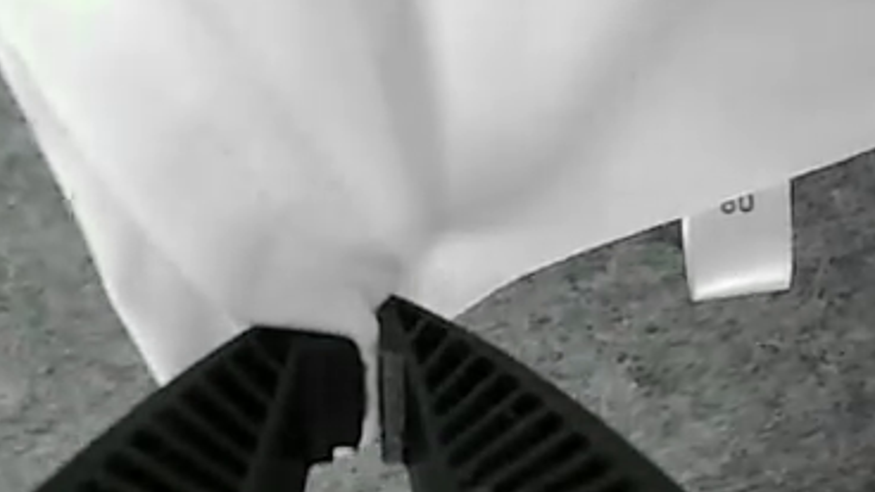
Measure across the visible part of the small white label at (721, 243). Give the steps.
Actual span ≈ 1.5 cm
Opposite edges: (682, 248), (793, 234)
Apparent span = √((793 - 682)² + (248 - 234)²) = 112 px
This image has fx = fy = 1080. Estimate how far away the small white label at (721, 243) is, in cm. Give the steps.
Distance from the camera = focal length · actual span / apparent span = 1080 · 1.5 / 112 = 14.5 cm
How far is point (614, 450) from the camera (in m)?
0.095
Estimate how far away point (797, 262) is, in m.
0.158
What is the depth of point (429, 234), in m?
0.136
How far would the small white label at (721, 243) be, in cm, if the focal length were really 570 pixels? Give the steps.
Distance from the camera = focal length · actual span / apparent span = 570 · 1.5 / 112 = 7.6 cm
